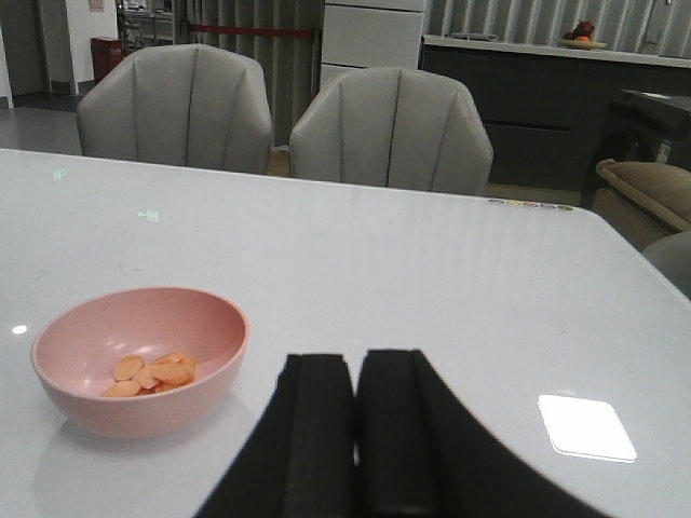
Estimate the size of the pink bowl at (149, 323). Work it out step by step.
Actual size ≈ 13.1 cm
Edges: (53, 401), (242, 313)
Size in pixels = √((242 - 53)² + (401 - 313)²) = 208 px
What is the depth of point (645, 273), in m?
0.67
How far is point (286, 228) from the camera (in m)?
0.71
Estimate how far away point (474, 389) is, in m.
0.43
